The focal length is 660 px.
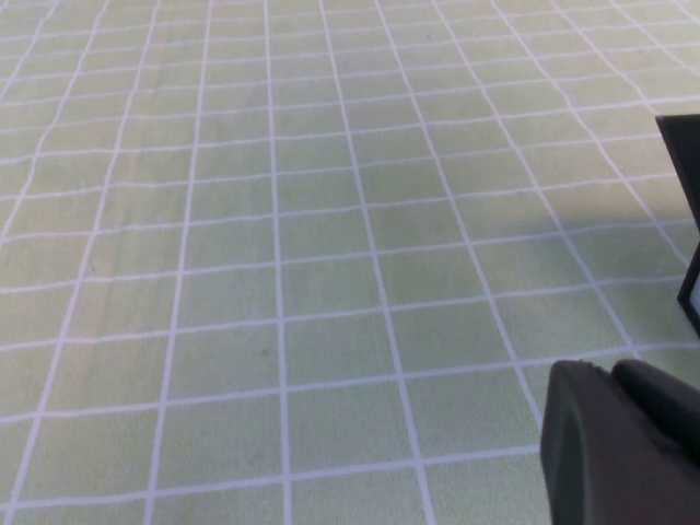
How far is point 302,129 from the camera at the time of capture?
43.5 cm

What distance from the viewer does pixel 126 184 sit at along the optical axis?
39.6 cm

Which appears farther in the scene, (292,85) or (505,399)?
(292,85)

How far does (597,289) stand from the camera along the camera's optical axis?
313 mm

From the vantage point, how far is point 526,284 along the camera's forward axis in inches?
12.51

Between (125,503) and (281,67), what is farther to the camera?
(281,67)

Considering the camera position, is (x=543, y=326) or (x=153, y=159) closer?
(x=543, y=326)

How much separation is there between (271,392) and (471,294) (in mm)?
106

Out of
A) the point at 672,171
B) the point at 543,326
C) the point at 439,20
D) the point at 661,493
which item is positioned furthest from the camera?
the point at 439,20

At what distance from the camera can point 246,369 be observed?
11.25 inches

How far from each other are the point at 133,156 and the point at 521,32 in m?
0.32

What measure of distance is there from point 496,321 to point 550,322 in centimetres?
2.4

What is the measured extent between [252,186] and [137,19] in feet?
0.95

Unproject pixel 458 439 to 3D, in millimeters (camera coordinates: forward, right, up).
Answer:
(256, 44, -65)

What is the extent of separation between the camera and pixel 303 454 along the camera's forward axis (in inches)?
9.98

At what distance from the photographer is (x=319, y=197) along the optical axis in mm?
378

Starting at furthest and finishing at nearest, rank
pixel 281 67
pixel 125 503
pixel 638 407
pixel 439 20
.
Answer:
pixel 439 20
pixel 281 67
pixel 125 503
pixel 638 407

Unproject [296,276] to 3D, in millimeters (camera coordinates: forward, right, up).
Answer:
(329, -24, -2)

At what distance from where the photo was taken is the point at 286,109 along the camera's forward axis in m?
0.46

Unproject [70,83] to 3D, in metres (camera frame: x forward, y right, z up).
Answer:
(0.497, -0.205, 0.140)

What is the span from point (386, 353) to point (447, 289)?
0.05 meters

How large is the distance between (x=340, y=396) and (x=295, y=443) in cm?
2.8

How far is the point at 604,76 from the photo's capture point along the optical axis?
0.47 meters
